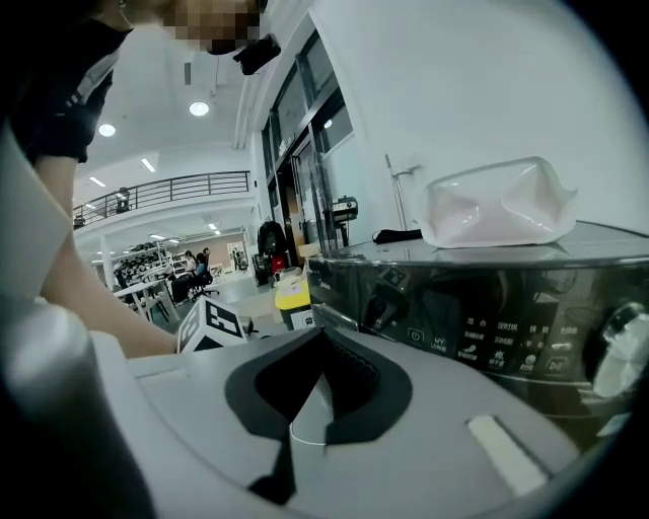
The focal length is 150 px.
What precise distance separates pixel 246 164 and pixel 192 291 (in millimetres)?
4400

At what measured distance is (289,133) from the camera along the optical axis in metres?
2.698

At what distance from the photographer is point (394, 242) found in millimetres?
342

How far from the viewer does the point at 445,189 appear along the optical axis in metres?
0.145

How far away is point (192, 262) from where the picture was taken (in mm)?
3209

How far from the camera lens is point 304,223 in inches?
101.13

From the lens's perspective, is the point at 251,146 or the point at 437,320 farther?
the point at 251,146

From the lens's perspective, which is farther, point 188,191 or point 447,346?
point 188,191

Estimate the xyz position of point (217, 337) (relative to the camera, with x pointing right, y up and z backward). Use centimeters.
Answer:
(-11.2, -8.7, -13.0)

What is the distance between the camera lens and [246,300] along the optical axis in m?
2.545

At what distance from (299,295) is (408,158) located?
3.484 feet

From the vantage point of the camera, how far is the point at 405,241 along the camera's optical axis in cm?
32.1

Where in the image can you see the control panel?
(507,345)

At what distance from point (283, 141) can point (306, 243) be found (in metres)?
2.048

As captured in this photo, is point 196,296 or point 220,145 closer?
point 196,296

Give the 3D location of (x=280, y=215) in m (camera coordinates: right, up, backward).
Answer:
(-1.064, 0.918, -3.535)

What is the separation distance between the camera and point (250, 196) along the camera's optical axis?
4679mm

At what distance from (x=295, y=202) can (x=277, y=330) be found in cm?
266.1
